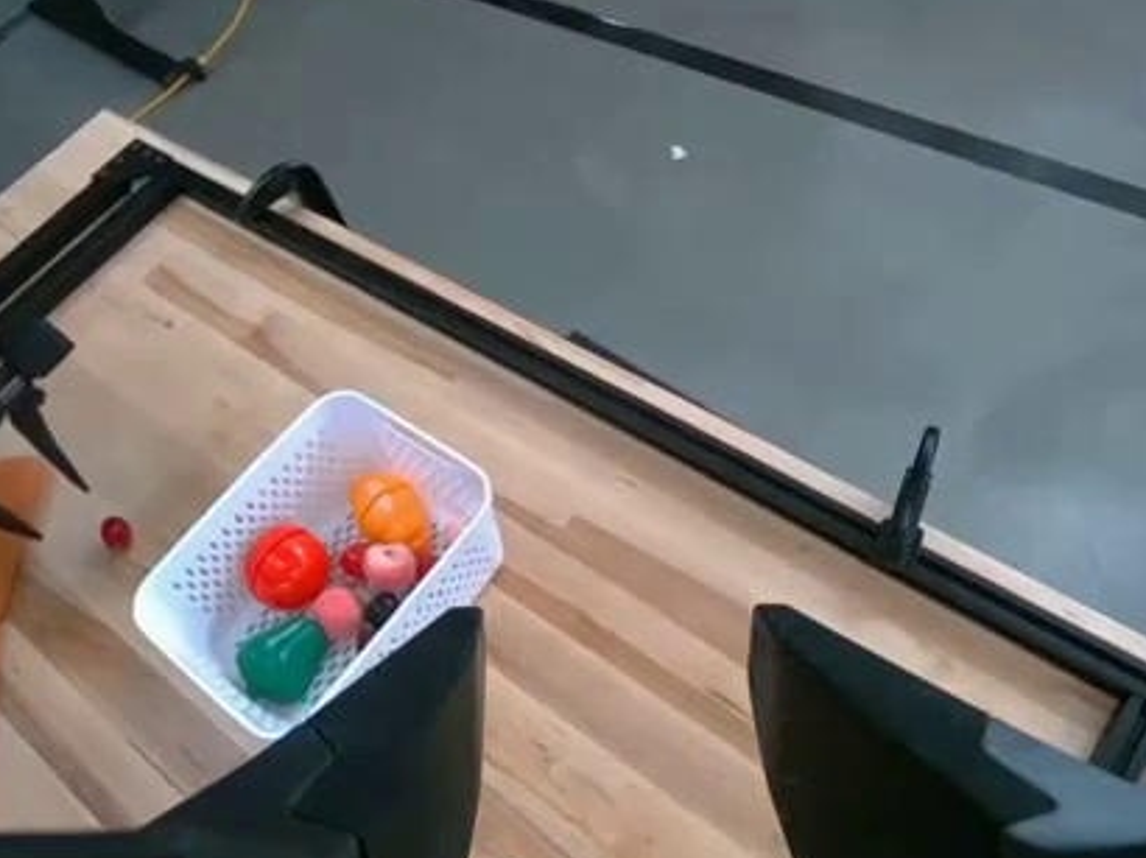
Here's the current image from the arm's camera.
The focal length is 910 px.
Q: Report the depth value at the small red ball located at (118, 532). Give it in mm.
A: 656 mm
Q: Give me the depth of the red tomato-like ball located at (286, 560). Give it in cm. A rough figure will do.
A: 58 cm
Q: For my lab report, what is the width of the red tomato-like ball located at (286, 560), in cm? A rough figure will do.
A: 5 cm
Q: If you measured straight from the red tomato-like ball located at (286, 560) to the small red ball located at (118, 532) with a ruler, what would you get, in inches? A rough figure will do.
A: 7 in
